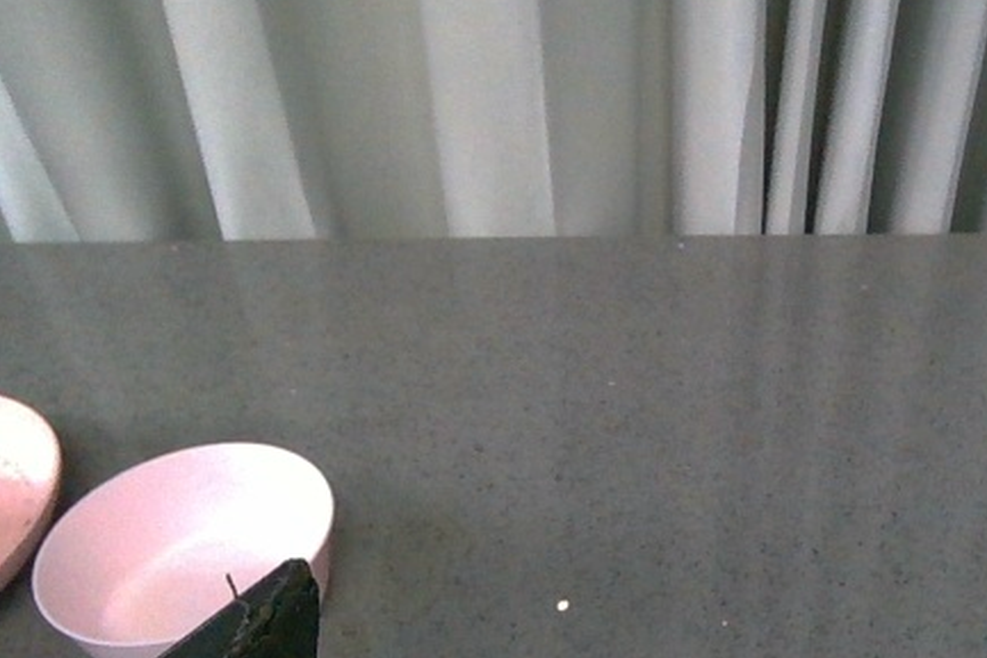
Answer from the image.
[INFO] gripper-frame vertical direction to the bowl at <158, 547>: Down.
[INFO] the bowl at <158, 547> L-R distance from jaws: 224 millimeters to the left.
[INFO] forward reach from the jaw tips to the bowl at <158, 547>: 250 millimeters.
